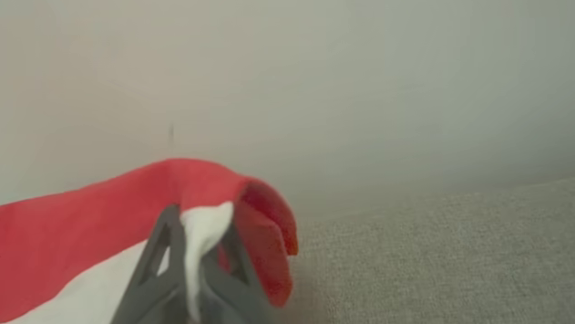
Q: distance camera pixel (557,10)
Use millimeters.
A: 310
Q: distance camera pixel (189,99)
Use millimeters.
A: 340
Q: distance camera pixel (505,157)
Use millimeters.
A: 365
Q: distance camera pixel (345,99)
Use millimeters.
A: 341
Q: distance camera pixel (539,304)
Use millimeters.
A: 178
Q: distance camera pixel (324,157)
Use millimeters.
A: 367
